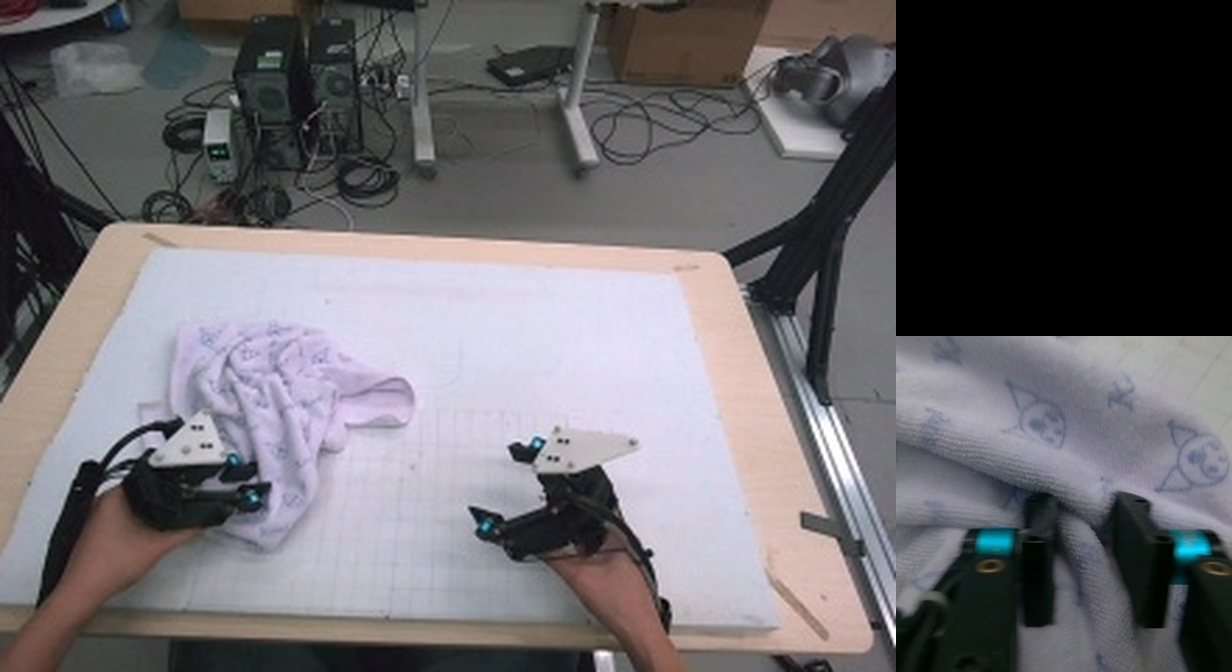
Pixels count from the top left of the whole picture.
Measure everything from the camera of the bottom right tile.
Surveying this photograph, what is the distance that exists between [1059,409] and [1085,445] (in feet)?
0.060

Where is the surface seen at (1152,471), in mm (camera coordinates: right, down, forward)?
(36, -13, 125)

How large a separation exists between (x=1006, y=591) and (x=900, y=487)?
0.235 feet

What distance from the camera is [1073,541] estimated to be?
0.105 metres

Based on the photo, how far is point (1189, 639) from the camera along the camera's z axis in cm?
7.1

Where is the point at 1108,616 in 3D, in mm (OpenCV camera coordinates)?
(14, 34, 93)

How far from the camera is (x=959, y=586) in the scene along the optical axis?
0.065 meters

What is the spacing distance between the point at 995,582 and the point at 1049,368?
93 mm

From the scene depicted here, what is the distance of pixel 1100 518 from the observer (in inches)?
4.42

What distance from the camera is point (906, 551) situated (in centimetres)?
10.7

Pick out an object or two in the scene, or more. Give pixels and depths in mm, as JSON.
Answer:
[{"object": "lilac towel", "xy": [1094, 449], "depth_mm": 127}]

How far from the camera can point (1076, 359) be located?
125 mm

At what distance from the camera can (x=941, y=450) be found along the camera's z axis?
0.103 metres

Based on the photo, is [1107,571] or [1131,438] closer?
[1107,571]

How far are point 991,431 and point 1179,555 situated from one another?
0.074 meters

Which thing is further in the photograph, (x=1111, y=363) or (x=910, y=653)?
(x=1111, y=363)

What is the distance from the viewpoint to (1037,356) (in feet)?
0.405

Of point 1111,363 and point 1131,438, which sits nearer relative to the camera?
point 1131,438
